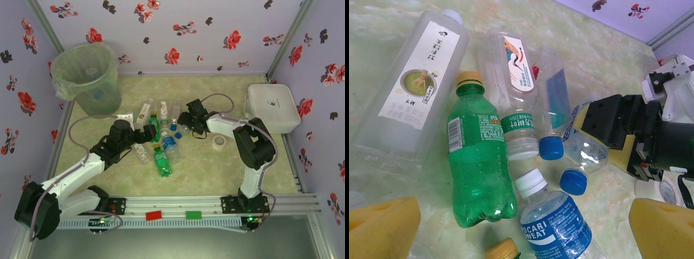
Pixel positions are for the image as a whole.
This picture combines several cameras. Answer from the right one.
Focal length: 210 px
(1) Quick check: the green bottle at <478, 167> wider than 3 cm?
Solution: Yes.
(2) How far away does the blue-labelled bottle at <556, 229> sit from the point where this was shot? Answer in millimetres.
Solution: I'd say 195 mm.
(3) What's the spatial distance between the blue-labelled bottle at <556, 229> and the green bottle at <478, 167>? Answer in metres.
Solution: I'd say 0.092 m.
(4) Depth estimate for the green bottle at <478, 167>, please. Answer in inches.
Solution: Estimated at 7.5 in.
